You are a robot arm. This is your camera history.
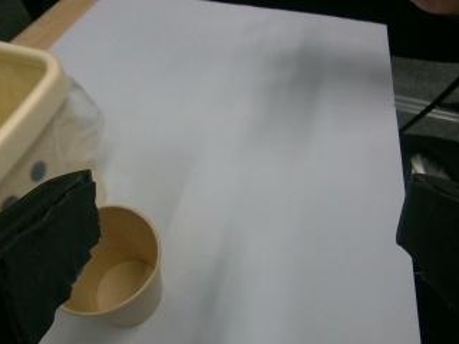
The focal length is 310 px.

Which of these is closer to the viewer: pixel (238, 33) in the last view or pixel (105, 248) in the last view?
Pixel (105, 248) in the last view.

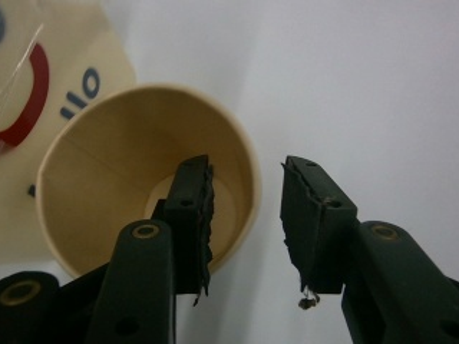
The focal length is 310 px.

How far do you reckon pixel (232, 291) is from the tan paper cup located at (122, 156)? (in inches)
Approx. 3.6 in.

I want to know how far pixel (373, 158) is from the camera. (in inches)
Approx. 7.1 in.

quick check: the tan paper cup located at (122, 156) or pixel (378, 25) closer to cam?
The tan paper cup located at (122, 156).

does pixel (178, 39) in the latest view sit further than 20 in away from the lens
No.

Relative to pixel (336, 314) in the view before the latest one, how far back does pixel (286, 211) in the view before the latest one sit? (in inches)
Approx. 2.2 in.

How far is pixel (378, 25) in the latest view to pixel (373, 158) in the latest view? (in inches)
Approx. 3.6 in.

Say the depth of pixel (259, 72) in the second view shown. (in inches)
Approx. 7.9 in.

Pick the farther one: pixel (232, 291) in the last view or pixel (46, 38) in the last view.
Pixel (232, 291) in the last view.

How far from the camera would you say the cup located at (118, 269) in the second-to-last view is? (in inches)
Approx. 10.4 in.

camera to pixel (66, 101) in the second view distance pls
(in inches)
Approx. 5.3 in.

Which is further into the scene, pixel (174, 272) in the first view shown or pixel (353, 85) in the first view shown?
Pixel (353, 85) in the first view shown.

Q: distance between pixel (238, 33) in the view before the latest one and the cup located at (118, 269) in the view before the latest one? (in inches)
Approx. 15.7 in.

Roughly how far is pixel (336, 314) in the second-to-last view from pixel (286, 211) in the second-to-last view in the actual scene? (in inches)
Approx. 3.9 in.

